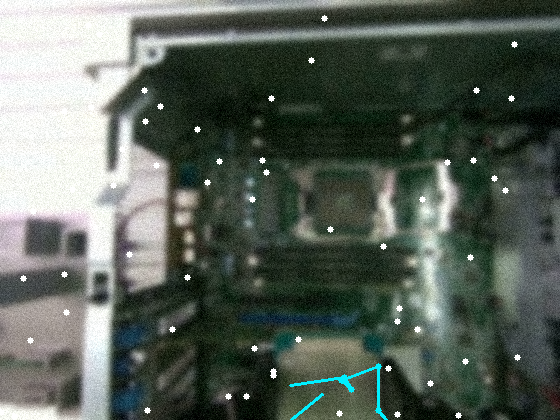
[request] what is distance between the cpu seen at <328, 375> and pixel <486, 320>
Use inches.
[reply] 10.3
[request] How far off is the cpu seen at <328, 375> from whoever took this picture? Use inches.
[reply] 5.2
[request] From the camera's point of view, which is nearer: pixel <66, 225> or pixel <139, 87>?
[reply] pixel <139, 87>
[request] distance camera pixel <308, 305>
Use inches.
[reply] 13.2
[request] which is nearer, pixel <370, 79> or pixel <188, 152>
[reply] pixel <370, 79>
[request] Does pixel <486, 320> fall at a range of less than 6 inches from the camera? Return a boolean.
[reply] False
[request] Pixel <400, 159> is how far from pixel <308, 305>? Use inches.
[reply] 6.6
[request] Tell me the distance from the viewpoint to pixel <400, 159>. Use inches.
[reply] 13.3
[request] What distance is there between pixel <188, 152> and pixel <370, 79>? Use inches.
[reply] 7.0
